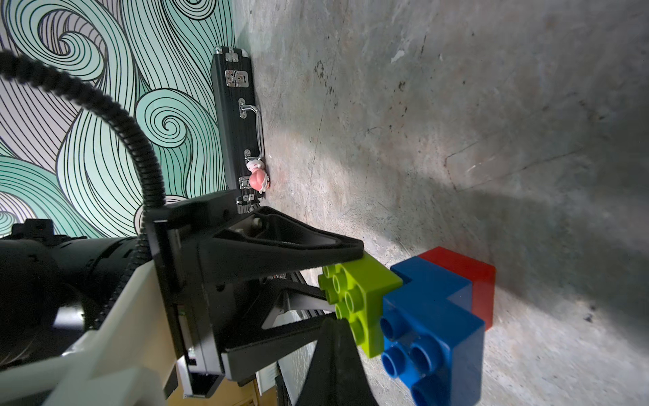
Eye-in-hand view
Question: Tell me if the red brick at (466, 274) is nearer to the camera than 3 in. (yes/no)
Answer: No.

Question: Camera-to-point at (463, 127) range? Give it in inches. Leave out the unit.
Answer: 4

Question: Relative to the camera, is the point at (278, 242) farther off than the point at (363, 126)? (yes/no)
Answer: No.

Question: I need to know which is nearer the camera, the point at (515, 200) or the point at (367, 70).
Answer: point at (515, 200)

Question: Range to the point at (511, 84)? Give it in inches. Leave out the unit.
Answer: 4

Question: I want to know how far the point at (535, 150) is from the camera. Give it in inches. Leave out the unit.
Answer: 4

